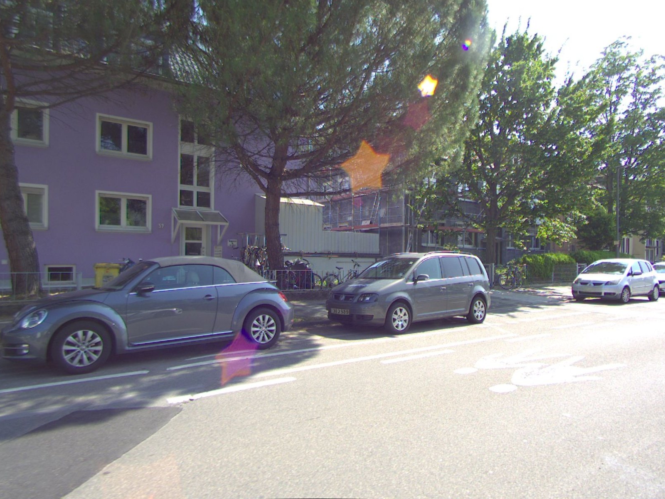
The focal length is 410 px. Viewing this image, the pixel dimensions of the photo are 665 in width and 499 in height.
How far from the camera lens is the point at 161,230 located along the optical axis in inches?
628

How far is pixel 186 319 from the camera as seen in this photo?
229 inches

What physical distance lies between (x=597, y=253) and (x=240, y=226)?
20777 mm

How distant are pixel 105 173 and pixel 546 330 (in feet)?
48.5

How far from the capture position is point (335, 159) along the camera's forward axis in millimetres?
11633

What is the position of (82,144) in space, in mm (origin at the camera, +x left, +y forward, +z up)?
(8904, 14364, 3616)

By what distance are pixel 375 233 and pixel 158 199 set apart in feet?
33.3

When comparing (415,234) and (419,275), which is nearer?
(419,275)

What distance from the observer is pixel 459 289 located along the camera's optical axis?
9499 mm

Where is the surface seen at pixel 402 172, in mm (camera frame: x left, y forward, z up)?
(-2522, 14912, 2673)

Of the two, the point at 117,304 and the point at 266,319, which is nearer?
the point at 117,304

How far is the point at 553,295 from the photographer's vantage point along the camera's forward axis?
15.6 metres

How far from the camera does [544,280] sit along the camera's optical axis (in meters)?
20.9

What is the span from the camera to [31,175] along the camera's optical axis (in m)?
13.5

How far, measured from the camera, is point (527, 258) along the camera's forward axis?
20379mm

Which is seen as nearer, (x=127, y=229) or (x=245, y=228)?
(x=127, y=229)

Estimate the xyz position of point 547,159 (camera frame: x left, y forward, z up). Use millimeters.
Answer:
(-8879, 17238, 3589)

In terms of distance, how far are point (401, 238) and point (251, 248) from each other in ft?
30.5

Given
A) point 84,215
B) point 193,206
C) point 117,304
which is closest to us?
point 117,304

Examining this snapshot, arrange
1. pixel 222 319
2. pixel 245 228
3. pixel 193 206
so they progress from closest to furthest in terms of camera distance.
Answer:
pixel 222 319, pixel 193 206, pixel 245 228

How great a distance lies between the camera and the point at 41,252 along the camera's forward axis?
1368 centimetres

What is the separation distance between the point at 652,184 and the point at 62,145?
117ft

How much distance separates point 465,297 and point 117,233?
12.5 meters
